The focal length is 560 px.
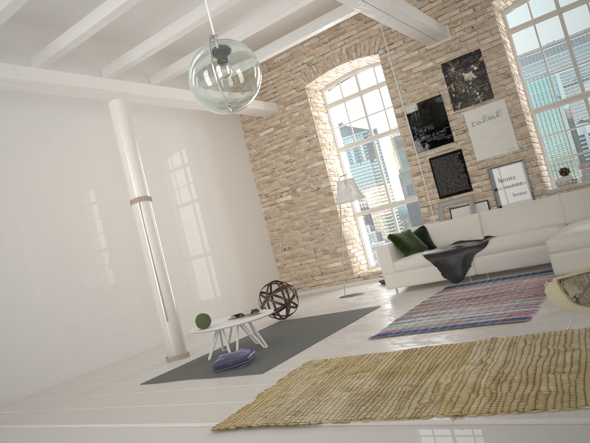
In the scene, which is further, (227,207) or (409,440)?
(227,207)

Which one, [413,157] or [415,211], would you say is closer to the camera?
[413,157]

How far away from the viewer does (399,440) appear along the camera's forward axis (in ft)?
8.52

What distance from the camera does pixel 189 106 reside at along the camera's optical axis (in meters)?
8.77

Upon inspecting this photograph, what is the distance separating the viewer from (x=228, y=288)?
31.5 feet

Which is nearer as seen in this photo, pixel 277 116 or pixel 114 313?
pixel 114 313

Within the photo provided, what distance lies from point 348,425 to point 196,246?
6.54 m

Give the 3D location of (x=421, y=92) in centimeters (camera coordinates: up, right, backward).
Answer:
(207, 200, -941)

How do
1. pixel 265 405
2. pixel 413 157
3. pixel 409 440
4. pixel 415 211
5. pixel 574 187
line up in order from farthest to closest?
pixel 415 211
pixel 413 157
pixel 574 187
pixel 265 405
pixel 409 440

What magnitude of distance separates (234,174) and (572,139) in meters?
5.46

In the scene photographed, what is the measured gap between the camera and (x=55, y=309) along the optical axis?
21.6 feet

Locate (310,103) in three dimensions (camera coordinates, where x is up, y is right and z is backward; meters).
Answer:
(2.16, 0.27, -10.42)

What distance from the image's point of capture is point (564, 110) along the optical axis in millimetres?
9110

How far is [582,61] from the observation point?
8.94 m

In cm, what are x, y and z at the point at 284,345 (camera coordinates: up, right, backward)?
(-123, -11, -558)

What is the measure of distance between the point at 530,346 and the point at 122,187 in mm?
6057

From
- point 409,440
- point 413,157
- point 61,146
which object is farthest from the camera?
point 413,157

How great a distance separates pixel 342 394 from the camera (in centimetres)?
342

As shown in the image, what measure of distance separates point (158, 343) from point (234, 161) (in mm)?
4099

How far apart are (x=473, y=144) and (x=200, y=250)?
4577 mm

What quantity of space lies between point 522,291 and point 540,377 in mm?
2795

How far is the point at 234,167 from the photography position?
10.6 m

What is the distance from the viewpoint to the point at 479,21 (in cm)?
889
